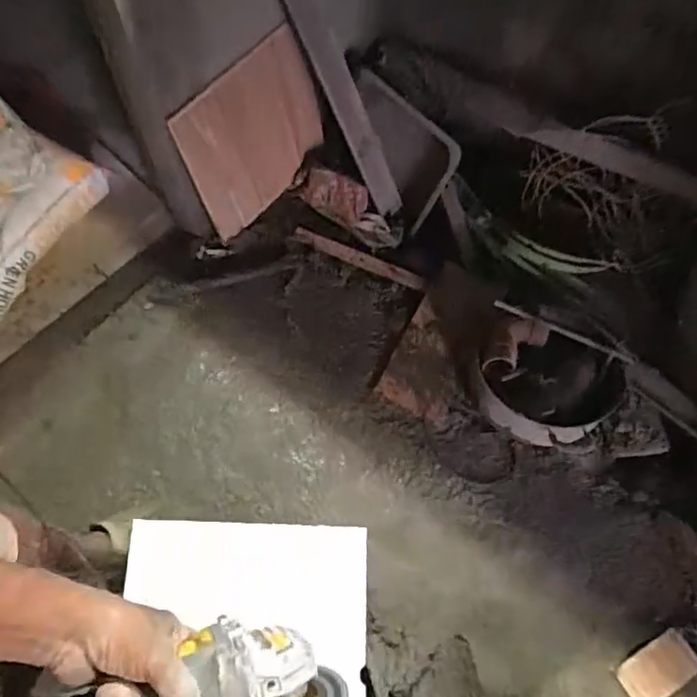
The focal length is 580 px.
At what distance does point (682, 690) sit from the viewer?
1009 millimetres

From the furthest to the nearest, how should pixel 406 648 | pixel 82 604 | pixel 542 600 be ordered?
pixel 542 600, pixel 406 648, pixel 82 604

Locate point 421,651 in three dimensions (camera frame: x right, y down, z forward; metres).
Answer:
(0.126, 0.531, 0.999)

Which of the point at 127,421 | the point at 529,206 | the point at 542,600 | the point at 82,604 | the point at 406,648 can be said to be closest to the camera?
the point at 82,604

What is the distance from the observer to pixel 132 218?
140.4 cm

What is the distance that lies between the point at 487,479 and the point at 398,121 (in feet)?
2.895

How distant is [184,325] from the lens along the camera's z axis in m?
1.324

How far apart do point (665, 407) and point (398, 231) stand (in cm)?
68.1

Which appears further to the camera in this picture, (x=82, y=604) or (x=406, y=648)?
(x=406, y=648)

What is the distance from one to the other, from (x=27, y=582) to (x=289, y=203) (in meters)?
1.211

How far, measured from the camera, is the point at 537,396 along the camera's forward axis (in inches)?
45.44

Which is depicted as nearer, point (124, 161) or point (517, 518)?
point (517, 518)

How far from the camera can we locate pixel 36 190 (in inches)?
47.57

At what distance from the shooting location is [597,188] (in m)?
1.287

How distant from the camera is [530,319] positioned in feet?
4.090

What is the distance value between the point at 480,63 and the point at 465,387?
2.468 ft

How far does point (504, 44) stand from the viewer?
4.338ft

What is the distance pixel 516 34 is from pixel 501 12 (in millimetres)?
71

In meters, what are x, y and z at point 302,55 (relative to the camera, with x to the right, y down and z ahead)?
(-0.100, -0.613, 1.234)

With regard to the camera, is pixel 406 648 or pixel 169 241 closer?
pixel 406 648

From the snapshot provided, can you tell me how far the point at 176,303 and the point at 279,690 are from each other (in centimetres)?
101.6

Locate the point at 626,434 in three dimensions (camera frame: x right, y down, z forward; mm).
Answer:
(566, 177, 1221)

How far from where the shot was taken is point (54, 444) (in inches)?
48.16
